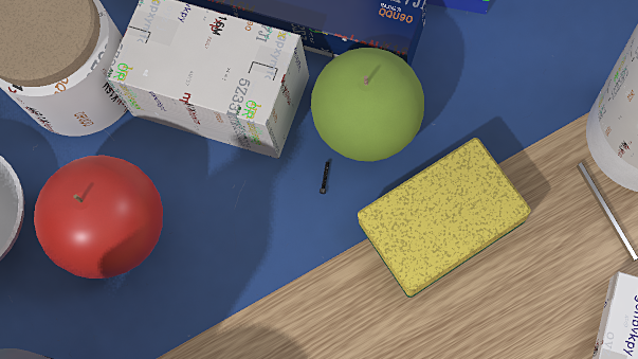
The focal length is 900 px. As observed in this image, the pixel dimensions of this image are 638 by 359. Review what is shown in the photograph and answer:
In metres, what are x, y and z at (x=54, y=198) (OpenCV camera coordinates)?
(-0.164, 0.012, 0.571)

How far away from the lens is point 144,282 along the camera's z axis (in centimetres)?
62.4

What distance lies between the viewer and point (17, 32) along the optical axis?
577 millimetres

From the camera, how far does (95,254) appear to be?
56.8 centimetres

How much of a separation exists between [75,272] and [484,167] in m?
0.28

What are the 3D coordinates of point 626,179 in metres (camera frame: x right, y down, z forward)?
(0.211, 0.000, 0.601)

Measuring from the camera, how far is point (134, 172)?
0.59 m

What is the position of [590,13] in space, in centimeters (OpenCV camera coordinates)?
(20.4, -12.5, 65.8)

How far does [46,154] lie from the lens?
2.161 ft

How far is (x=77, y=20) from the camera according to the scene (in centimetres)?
57.7

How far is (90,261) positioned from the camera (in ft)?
1.87

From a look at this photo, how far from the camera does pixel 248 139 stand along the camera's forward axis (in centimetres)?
62.1

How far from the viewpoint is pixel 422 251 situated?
585 millimetres
